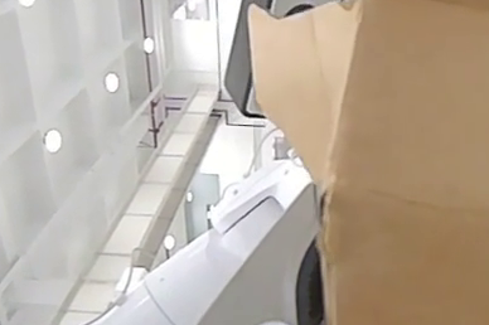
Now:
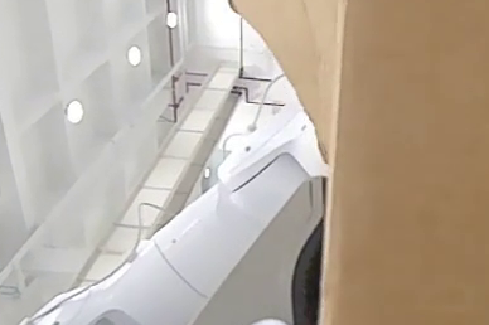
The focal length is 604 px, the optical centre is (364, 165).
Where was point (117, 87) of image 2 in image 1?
[96, 114]
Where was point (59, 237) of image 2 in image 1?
[41, 268]
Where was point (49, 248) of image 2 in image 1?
[31, 280]
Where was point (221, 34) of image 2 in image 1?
[198, 57]
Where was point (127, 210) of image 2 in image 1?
[110, 238]
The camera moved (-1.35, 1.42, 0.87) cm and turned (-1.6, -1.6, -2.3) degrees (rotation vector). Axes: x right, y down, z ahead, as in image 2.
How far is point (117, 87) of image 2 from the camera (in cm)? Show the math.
In image 1: (96, 114)
Lens distortion: small
With the camera's turn undone = (96, 114) rotated by (1.6, 1.6, 2.3) degrees = (118, 87)
Shift in x = 118 - 117 = 1 px, too small to triangulate
Depth by eye ≈ 672.7 cm
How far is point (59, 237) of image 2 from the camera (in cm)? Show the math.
In image 1: (41, 268)
Lens distortion: small
With the camera's turn undone = (41, 268) rotated by (1.6, 1.6, 2.3) degrees = (60, 237)
Shift in x = 60 - 59 = 1 px, too small to triangulate
Depth by eye ≈ 594.8 cm
